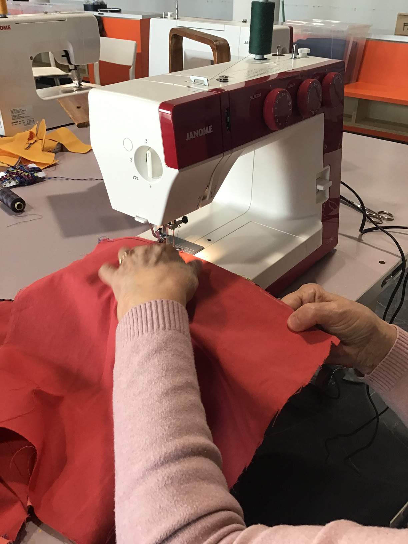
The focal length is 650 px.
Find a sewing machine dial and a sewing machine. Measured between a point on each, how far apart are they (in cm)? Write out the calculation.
Sewing machine dial: at (277, 109), depth ≈ 87.5 cm
Sewing machine: at (230, 161), depth ≈ 88.9 cm
Offset across the image ≈ 9.2 cm
Depth offset = 88.9 − 87.5 = 1.4 cm
Distance = √(offset across the image² + depth offset²) = √(9.2² + 1.4²) = 9.3 cm
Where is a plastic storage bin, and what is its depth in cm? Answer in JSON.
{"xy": [333, 42], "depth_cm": 225.8}
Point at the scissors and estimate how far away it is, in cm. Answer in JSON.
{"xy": [371, 212], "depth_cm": 118.7}
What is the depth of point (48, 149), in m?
1.456
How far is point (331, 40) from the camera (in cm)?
224.9
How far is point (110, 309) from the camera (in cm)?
82.5
